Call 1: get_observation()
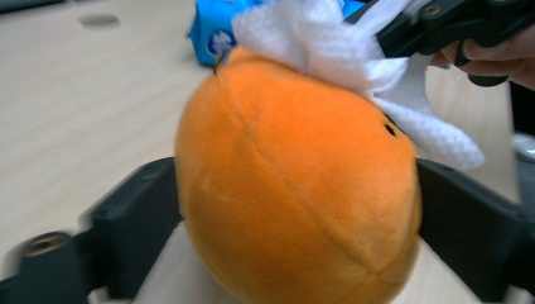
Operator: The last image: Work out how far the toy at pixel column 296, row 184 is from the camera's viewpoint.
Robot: 0.071m
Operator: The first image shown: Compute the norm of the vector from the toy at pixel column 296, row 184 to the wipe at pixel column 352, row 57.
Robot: 0.056m
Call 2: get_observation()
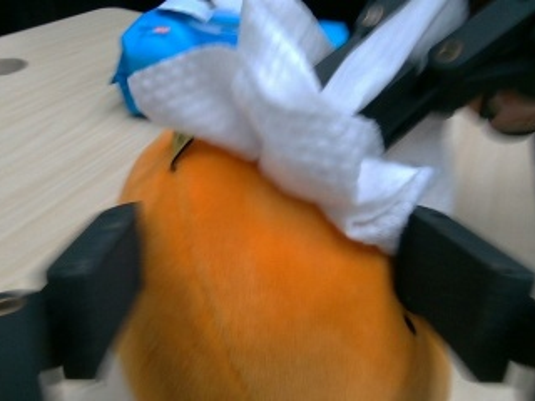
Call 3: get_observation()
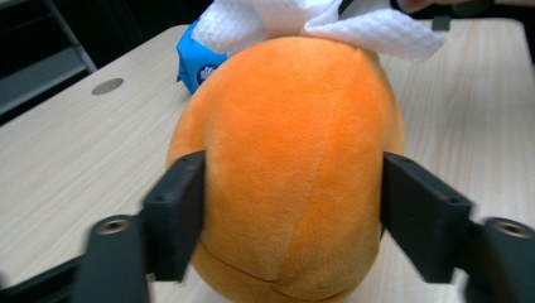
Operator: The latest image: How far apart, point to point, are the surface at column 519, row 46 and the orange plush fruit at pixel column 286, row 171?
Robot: 0.364m
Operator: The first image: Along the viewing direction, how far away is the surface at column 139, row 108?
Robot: 0.251m
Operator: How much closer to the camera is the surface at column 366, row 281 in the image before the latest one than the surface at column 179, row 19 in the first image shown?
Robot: 0.320m
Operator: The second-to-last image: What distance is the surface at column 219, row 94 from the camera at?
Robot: 0.099m
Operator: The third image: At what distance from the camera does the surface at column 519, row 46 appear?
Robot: 0.294m
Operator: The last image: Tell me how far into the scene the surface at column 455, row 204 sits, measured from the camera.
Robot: 0.064m
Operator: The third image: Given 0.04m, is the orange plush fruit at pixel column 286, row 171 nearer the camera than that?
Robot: no
